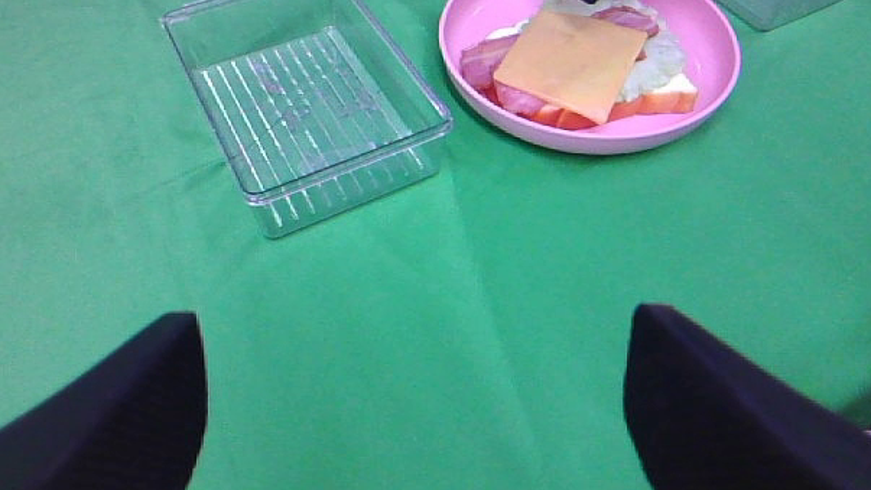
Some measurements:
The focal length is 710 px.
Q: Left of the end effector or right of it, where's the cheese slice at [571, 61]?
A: Right.
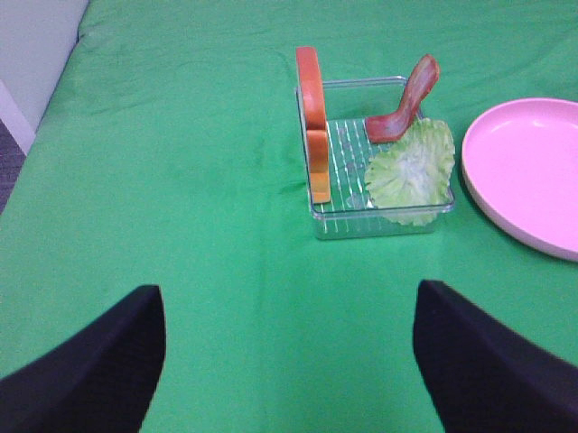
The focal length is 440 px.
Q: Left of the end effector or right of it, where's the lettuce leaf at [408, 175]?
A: Right.
